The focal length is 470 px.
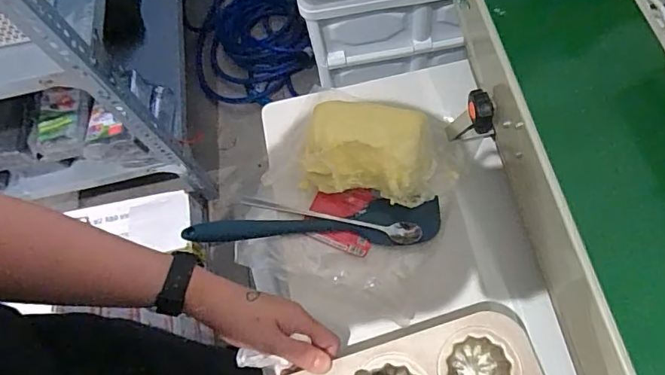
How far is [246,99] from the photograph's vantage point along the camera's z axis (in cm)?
151.1

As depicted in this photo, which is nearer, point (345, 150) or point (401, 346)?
point (401, 346)

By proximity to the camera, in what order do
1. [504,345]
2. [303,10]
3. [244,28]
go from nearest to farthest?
[504,345]
[303,10]
[244,28]

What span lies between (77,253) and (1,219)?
5.4 cm

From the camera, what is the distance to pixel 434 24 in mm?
689

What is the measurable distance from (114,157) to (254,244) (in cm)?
74.7

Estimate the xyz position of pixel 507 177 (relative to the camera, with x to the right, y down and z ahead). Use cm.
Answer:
(19.9, -1.1, 51.6)

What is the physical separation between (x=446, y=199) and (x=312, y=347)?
205 millimetres

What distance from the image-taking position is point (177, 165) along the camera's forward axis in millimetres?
1191

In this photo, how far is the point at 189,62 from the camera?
154.4cm

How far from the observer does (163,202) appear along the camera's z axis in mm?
1278

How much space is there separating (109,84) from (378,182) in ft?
2.088

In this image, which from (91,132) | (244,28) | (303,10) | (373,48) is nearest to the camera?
(303,10)

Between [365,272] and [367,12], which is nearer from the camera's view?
[365,272]

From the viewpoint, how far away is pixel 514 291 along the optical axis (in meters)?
0.483

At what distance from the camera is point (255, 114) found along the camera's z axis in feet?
4.935

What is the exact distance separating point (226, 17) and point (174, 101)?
0.500m

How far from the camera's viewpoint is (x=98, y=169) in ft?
3.934

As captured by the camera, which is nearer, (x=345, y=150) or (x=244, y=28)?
(x=345, y=150)

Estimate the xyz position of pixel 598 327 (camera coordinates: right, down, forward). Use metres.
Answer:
(0.250, 0.132, 0.431)

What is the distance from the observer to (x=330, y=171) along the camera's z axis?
0.489 m

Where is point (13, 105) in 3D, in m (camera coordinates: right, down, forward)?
(-0.702, -0.187, 1.118)

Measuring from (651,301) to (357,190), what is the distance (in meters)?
0.466
